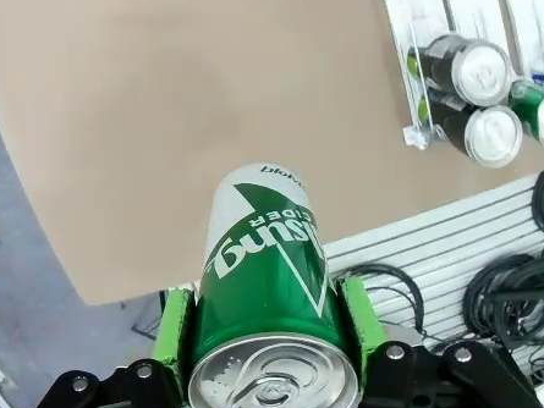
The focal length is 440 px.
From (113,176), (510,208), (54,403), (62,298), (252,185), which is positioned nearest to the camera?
(54,403)

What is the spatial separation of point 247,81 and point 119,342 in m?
1.554

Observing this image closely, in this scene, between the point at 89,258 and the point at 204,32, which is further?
the point at 89,258

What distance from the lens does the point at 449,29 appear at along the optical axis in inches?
17.19

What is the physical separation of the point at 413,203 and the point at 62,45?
45.8 cm

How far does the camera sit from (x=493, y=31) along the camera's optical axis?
17.26 inches

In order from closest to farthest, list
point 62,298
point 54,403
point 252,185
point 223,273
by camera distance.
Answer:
point 54,403 < point 223,273 < point 252,185 < point 62,298

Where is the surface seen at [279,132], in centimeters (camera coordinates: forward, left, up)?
(49.0, -0.8, 8.0)

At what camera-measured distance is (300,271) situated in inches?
5.70

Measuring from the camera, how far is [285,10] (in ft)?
1.436

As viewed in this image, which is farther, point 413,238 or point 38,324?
point 38,324

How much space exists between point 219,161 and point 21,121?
0.830 feet

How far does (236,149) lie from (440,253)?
0.430 m

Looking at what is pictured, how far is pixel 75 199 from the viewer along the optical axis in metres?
0.516

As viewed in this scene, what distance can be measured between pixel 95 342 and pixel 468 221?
157.1 centimetres

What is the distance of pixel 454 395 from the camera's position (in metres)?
0.105

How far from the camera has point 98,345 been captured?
1.715 metres

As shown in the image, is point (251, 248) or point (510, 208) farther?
point (510, 208)

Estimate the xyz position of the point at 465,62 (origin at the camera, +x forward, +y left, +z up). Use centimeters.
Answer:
(32.5, -15.8, 11.4)

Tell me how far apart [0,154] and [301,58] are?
1375 millimetres

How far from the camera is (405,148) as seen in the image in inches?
19.74

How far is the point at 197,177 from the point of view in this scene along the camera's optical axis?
1.670 ft

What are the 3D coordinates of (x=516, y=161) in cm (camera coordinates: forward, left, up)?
(51.2, -31.6, 5.1)
